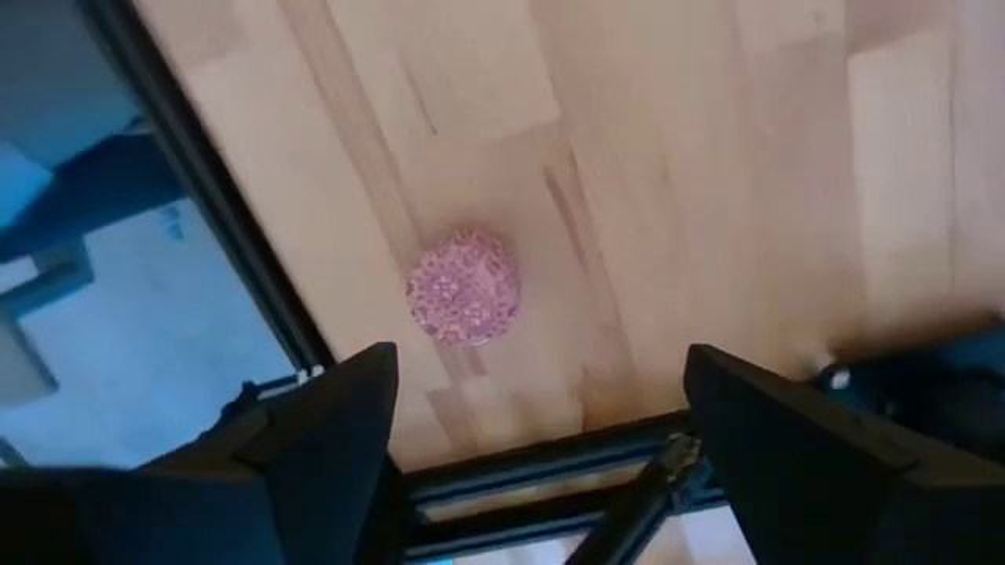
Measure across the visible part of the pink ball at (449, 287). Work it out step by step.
Real size ≈ 6.2 cm
Endpoints: (407, 287), (520, 287)
Size in the image = 520 - 407 = 113 px
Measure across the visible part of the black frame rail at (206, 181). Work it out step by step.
Real size ≈ 2.4 cm
Endpoints: (191, 190), (227, 169)
Size in the image = √((227 - 191)² + (190 - 169)²) = 42 px
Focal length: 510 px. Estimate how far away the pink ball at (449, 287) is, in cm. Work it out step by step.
Distance from the camera = focal length · real size / size in the image = 510 · 6.2 / 113 = 28.0 cm
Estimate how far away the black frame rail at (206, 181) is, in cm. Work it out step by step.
Distance from the camera = focal length · real size / size in the image = 510 · 2.4 / 42 = 29.1 cm
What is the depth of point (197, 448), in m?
0.064
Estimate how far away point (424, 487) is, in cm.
37.3
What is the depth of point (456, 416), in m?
0.360
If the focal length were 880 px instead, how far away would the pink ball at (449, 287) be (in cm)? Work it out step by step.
Distance from the camera = focal length · real size / size in the image = 880 · 6.2 / 113 = 48.3 cm
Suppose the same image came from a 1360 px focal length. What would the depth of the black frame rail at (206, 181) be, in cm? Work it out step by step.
Distance from the camera = focal length · real size / size in the image = 1360 · 2.4 / 42 = 77.7 cm
